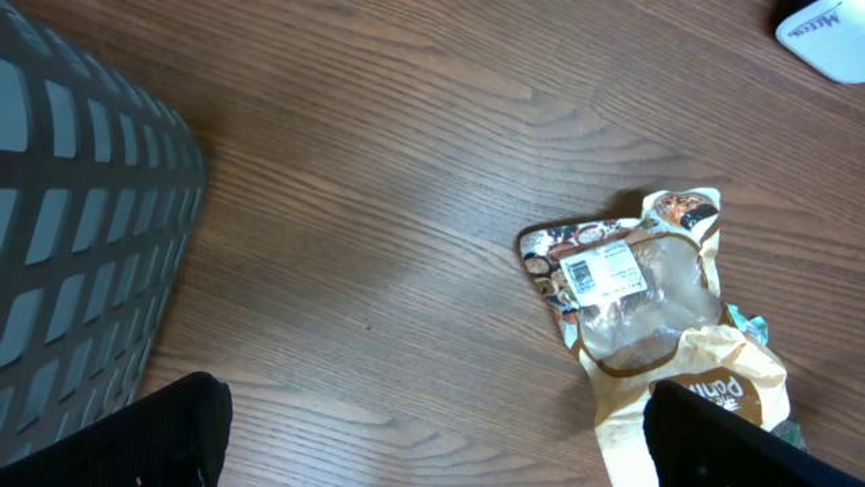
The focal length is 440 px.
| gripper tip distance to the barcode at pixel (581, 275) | 25.1 cm |
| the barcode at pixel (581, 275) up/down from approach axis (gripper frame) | down: 8.9 cm |
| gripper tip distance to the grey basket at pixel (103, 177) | 16.2 cm |
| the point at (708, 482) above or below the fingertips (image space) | below |
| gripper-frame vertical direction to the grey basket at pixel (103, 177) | up |
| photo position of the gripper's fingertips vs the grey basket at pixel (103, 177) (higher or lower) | lower |
